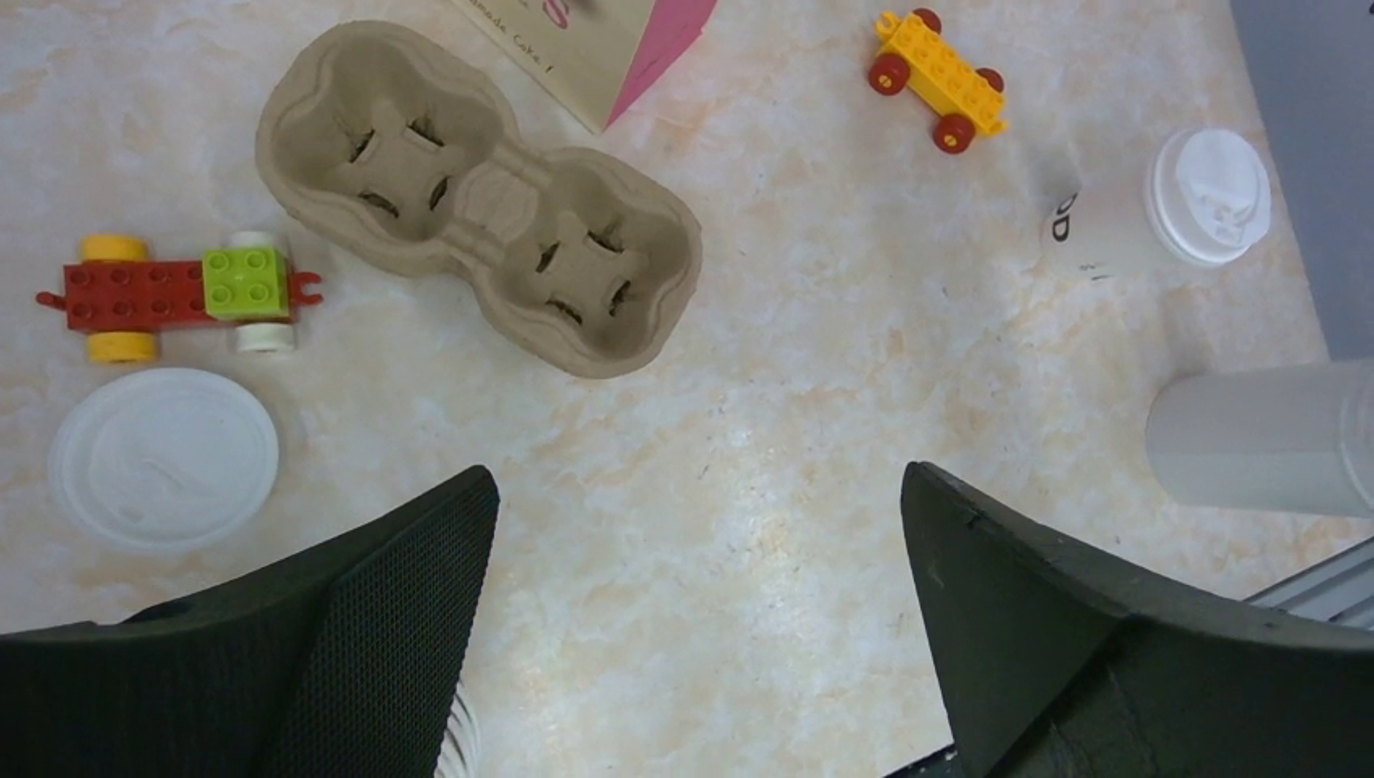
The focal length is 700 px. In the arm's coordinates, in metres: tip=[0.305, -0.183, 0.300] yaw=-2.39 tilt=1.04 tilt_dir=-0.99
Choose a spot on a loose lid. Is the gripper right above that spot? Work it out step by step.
Loose lid: pixel (162, 457)
Where the gripper would land: (564, 489)
Gap right in the picture ≈ -0.201 m
Gap up in the picture ≈ 0.014 m
Picture right, in the arm's axes = (cos(yaw), sin(yaw)) = (cos(-2.39), sin(-2.39)) = (-0.731, -0.683)
Picture up, in the arm's axes = (-sin(yaw), cos(yaw)) = (0.683, -0.731)
Move = gap right × picture right + gap up × picture up = -0.201 × (-0.731, -0.683) + 0.014 × (0.683, -0.731) = (0.156, 0.127) m
New position = tip + move = (0.305, -0.183) + (0.156, 0.127) = (0.461, -0.056) m
Length of the move = √(0.156² + 0.127²) = 0.201 m
Lined up (within 0.02 m)? 0.201 ≥ 0.02, so no
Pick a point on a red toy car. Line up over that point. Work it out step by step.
Red toy car: pixel (170, 292)
Where the gripper would land: (564, 489)
Gap right in the picture ≈ -0.200 m
Gap up in the picture ≈ 0.095 m
Picture right, in the arm's axes = (cos(yaw), sin(yaw)) = (cos(-2.39), sin(-2.39)) = (-0.731, -0.683)
Picture up, in the arm's axes = (-sin(yaw), cos(yaw)) = (0.683, -0.731)
Move = gap right × picture right + gap up × picture up = -0.200 × (-0.731, -0.683) + 0.095 × (0.683, -0.731) = (0.211, 0.067) m
New position = tip + move = (0.305, -0.183) + (0.211, 0.067) = (0.516, -0.116) m
Length of the move = √(0.211² + 0.067²) = 0.221 m
Lined up already (within 0.02 m)? 0.221 ≥ 0.02, so no
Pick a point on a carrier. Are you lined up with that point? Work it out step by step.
Carrier: pixel (478, 195)
Where the gripper would land: (564, 489)
Gap right in the picture ≈ -0.054 m
Gap up in the picture ≈ 0.141 m
Picture right, in the arm's axes = (cos(yaw), sin(yaw)) = (cos(-2.39), sin(-2.39)) = (-0.731, -0.683)
Picture up, in the arm's axes = (-sin(yaw), cos(yaw)) = (0.683, -0.731)
Move = gap right × picture right + gap up × picture up = -0.054 × (-0.731, -0.683) + 0.141 × (0.683, -0.731) = (0.136, -0.066) m
New position = tip + move = (0.305, -0.183) + (0.136, -0.066) = (0.441, -0.249) m
Length of the move = √(0.136² + (-0.066)²) = 0.151 m
Lined up (within 0.02 m)? 0.151 ≥ 0.02, so no
